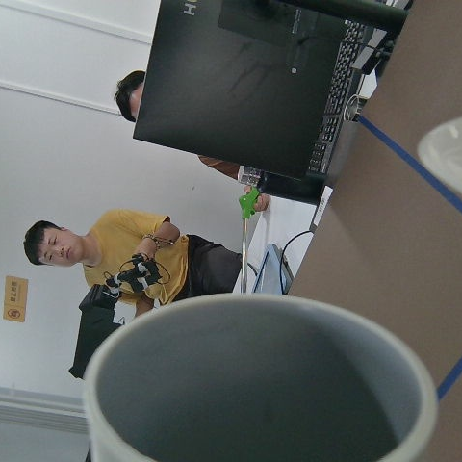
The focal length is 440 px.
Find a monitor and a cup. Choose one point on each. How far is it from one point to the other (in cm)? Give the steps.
Monitor: at (240, 69), depth ≈ 74.7 cm
Cup: at (240, 377), depth ≈ 15.7 cm
Offset in the image plane ≈ 32.3 cm
Depth offset = 74.7 - 15.7 = 59.0 cm
Distance = √(offset in the image plane² + depth offset²) = √(32.3² + 59.0²) = 67.3 cm
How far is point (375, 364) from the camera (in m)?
0.134
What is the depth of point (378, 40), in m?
0.797
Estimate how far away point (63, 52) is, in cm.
241.9
